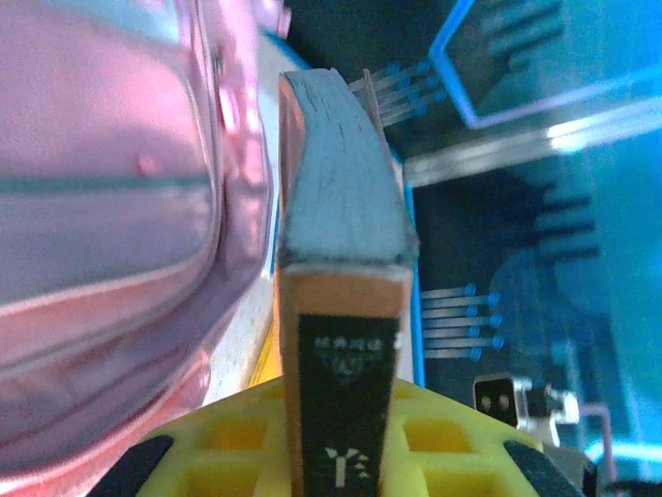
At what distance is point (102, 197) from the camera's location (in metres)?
0.21

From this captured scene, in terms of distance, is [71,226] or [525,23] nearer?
[71,226]

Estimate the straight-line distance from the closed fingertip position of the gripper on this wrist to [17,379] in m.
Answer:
0.17

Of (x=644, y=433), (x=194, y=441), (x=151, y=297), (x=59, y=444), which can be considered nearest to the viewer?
(x=194, y=441)

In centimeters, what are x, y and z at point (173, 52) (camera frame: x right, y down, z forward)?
(-10.7, -13.3, 27.1)

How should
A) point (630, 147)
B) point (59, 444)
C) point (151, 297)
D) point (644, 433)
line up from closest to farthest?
point (59, 444) < point (151, 297) < point (644, 433) < point (630, 147)

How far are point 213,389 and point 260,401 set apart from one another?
10.93 inches

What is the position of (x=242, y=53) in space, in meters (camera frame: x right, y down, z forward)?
(-0.075, -0.164, 0.338)

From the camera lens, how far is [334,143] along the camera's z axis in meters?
0.07

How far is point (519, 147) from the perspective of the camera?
72.9 centimetres

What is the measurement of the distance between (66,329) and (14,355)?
0.075ft

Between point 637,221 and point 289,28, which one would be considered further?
point 637,221

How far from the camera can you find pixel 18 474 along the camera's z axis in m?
0.16

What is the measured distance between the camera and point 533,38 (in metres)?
0.52

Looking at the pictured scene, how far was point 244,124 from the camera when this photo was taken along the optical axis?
13.22 inches

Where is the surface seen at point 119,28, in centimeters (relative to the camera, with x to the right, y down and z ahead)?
(-12.6, -13.1, 23.8)

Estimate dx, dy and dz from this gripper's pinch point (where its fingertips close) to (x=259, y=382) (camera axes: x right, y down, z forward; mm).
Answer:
(-65, 86, 266)

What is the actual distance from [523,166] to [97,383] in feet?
2.44

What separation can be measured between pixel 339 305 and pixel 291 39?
54.6cm

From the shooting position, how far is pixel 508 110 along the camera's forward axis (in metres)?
0.66

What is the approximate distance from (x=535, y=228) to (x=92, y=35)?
2.266ft

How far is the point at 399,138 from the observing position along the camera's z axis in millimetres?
745

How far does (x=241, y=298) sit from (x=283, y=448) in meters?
0.21

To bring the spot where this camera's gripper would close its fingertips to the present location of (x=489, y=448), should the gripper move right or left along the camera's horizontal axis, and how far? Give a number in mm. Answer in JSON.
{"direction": "right", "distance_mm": 23}

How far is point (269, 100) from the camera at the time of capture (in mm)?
450

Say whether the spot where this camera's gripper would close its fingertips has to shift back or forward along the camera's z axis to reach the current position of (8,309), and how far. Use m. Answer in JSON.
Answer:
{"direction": "forward", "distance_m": 0.074}

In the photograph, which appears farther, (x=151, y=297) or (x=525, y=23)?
(x=525, y=23)
